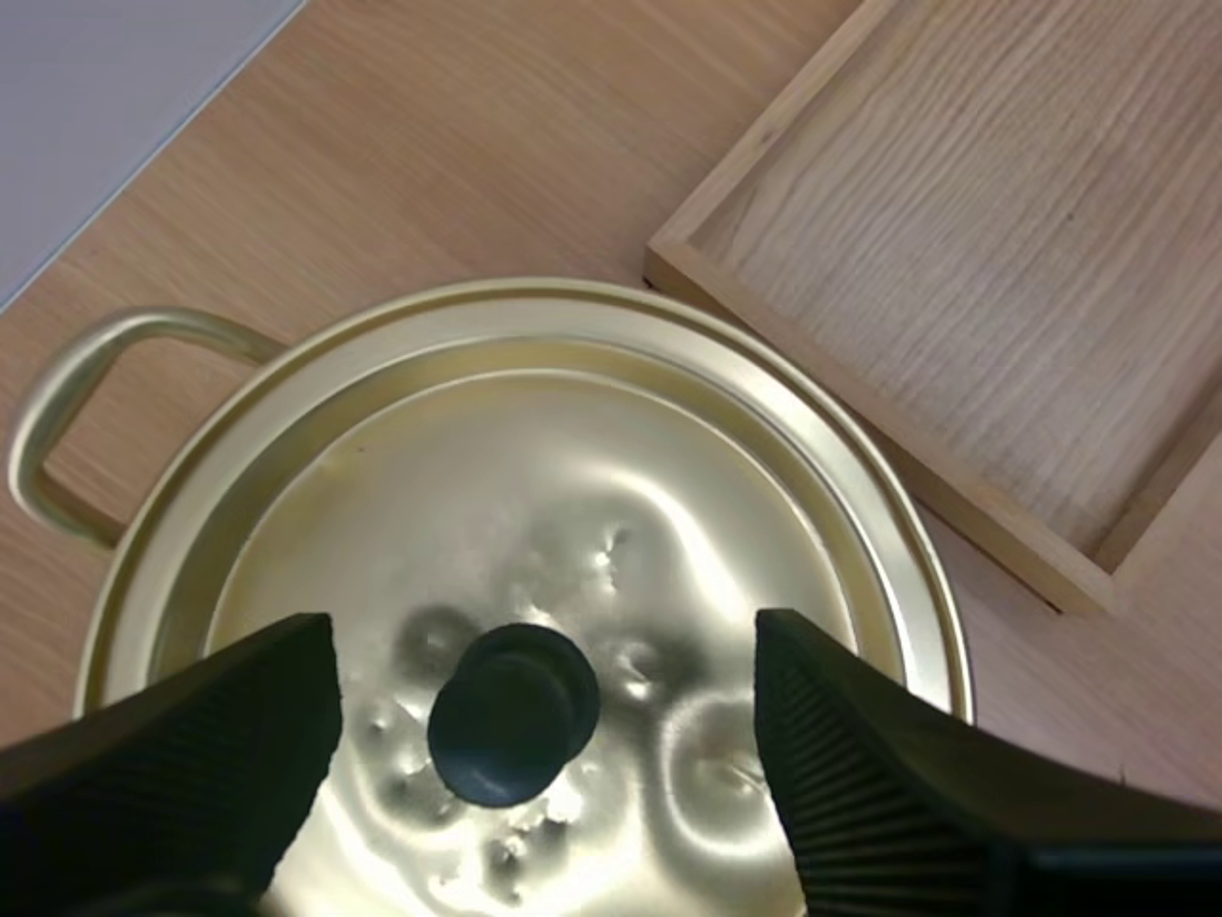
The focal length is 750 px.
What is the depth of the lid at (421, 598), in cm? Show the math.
Real span ≈ 16.3 cm
Edge pixels: (102, 598), (951, 598)
Apparent span = 951 - 102 = 849 px
Depth = focal length × real span / apparent span = 750 × 16.3 / 849 = 14.4 cm
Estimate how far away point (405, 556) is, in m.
0.147
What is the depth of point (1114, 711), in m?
0.210
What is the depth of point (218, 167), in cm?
23.3
